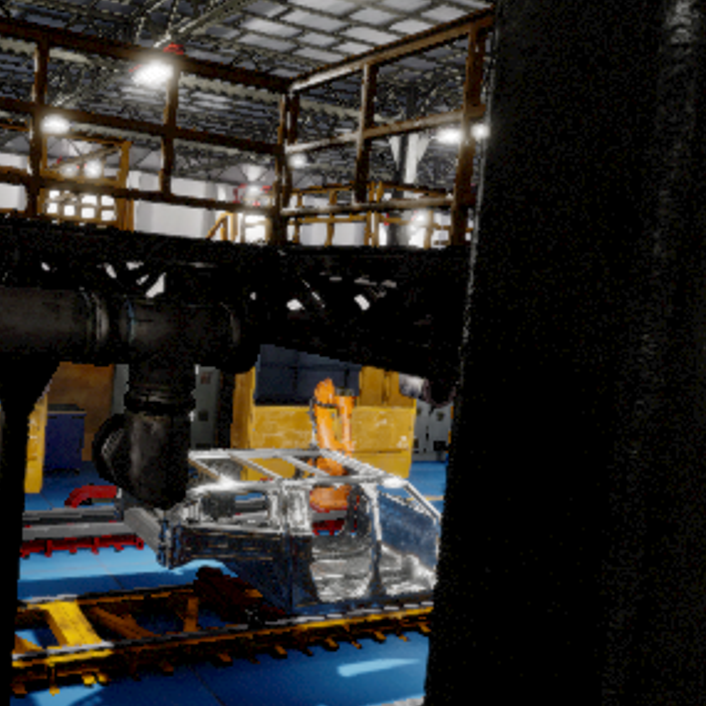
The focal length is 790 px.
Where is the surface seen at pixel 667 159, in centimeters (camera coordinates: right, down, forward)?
(46, -30, 131)

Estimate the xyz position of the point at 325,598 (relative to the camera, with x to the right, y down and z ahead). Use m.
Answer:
(-0.36, 2.60, 8.63)

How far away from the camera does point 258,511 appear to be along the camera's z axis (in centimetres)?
1271

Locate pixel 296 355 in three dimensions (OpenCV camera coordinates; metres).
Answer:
(-2.02, 0.07, 25.78)

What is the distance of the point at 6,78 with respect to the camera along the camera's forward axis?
69.4 feet

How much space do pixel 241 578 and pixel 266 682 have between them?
157 centimetres

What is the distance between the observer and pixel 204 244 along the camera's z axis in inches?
238

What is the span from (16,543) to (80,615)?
3.04 metres

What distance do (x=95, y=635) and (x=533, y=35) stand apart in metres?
7.67

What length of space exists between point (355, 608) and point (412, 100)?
47.7 feet

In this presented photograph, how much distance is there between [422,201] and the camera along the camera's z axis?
16.5ft

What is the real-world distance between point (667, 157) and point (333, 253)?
4.58m

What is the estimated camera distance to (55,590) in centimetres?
910

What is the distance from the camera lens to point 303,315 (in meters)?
9.04

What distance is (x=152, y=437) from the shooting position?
214 inches

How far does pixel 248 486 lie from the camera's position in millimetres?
8040

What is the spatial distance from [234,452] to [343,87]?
14.3 metres

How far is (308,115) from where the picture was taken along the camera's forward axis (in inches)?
945
